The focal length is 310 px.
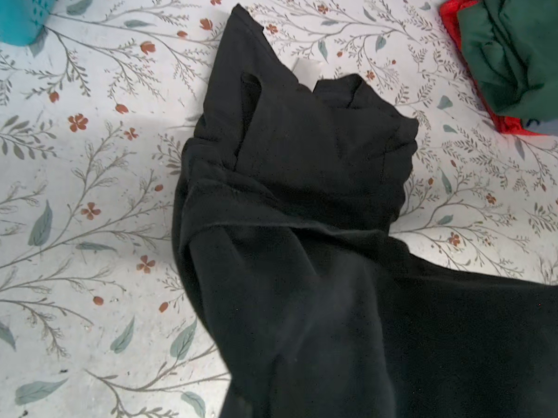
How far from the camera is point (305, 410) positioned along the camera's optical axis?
0.294 ft

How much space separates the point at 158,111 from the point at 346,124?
198mm

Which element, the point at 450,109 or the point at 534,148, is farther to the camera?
the point at 534,148

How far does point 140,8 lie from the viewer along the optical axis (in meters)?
0.32

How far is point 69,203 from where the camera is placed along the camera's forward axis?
0.25 meters

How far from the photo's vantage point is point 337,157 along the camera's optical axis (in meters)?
0.33

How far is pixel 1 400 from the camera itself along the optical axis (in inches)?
8.02

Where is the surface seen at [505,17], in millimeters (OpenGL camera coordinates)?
(300, 240, -431)

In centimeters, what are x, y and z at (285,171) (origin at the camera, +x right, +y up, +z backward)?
(0.5, 3.4, -30.4)

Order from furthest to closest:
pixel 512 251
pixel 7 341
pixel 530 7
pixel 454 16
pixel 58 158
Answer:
pixel 454 16
pixel 530 7
pixel 512 251
pixel 58 158
pixel 7 341

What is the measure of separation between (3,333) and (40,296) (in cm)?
3.0

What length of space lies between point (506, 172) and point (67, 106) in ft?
1.74

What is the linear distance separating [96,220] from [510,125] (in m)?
0.52

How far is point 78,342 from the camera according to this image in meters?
0.23

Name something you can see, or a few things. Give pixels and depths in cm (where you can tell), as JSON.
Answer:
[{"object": "black t-shirt", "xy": [320, 232]}, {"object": "folded dark green t-shirt", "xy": [547, 43], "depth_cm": 42.2}]

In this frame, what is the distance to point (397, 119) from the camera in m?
0.38

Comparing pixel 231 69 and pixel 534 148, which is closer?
pixel 231 69

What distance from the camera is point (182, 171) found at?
10.79 inches
